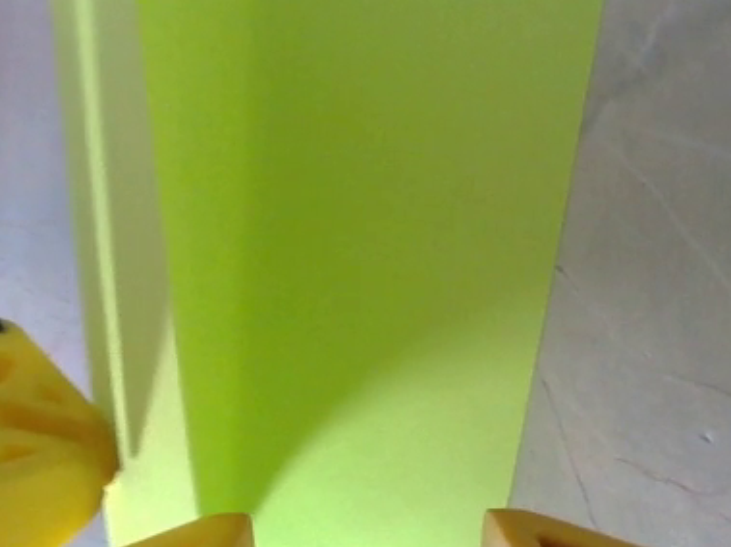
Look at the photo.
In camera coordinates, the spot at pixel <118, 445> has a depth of 14.9 cm.
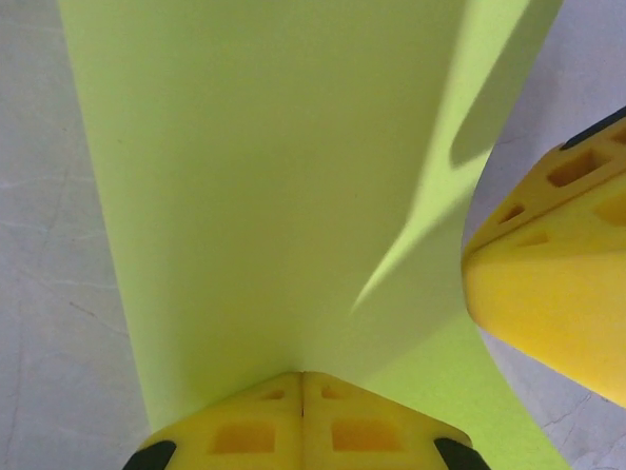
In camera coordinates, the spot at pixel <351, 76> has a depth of 9.4 cm.
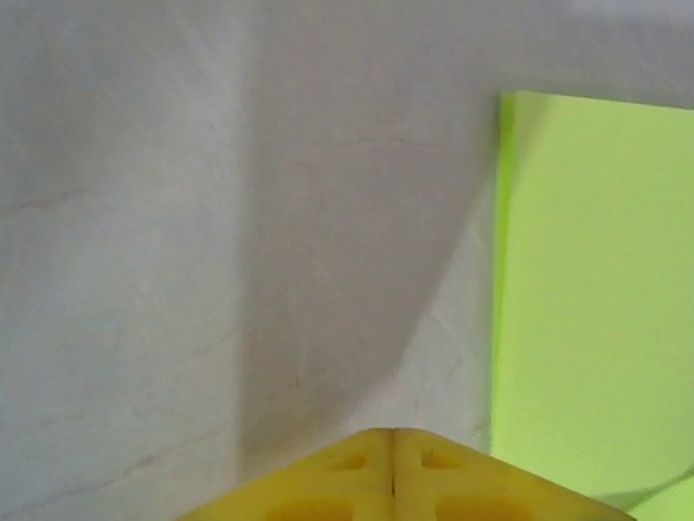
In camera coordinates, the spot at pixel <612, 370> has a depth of 13.8 cm.
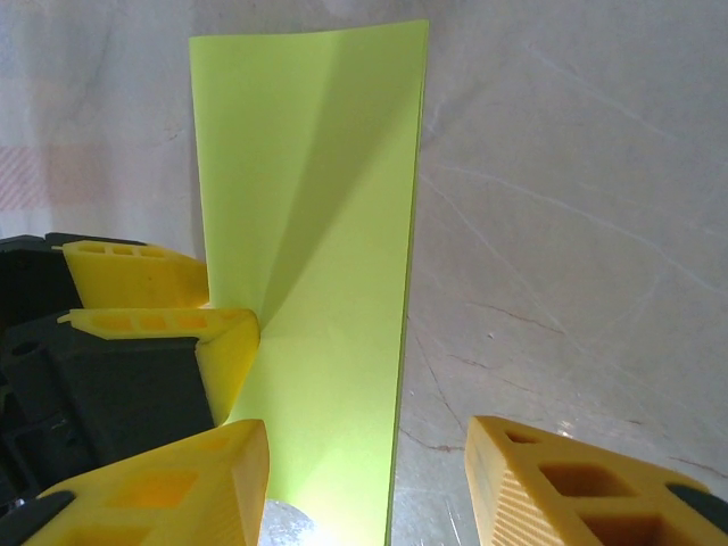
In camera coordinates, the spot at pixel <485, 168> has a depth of 10.5 cm.
